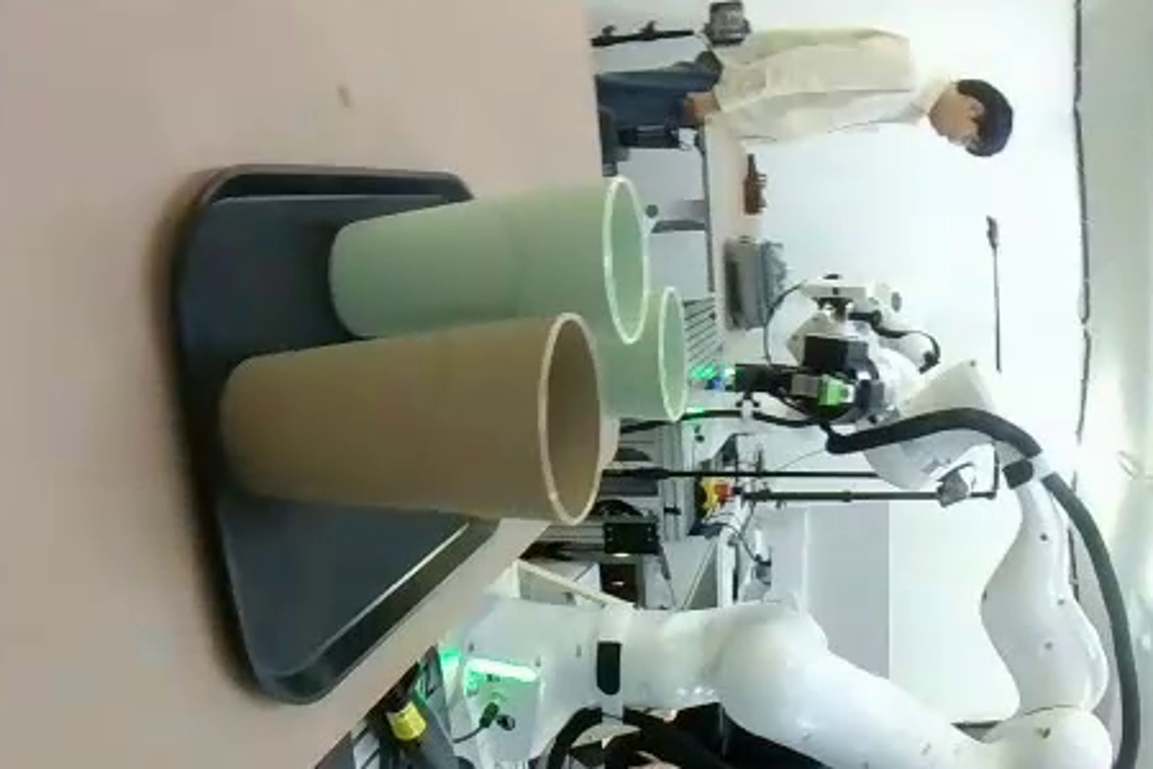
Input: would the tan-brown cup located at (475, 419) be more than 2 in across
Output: yes
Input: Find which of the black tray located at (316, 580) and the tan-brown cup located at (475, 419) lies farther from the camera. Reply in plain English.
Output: Ranking the black tray located at (316, 580) and the tan-brown cup located at (475, 419) by depth, the farther comes out as the black tray.
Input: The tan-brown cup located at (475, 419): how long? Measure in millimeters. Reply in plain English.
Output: The actual length of the tan-brown cup located at (475, 419) is close to 173 mm.
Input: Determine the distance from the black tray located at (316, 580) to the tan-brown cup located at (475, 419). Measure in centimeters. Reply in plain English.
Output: A string stretched from the black tray located at (316, 580) to the tan-brown cup located at (475, 419) would measure 17.3 cm.
